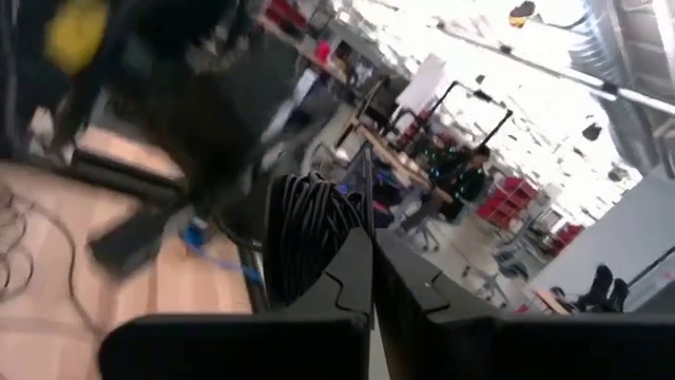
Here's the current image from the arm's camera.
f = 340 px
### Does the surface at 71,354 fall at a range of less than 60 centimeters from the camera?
Yes

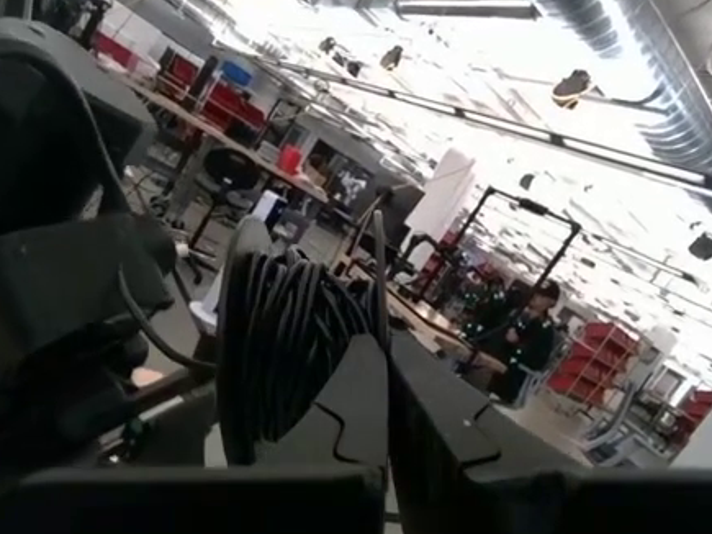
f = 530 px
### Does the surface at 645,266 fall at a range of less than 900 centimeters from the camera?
Yes

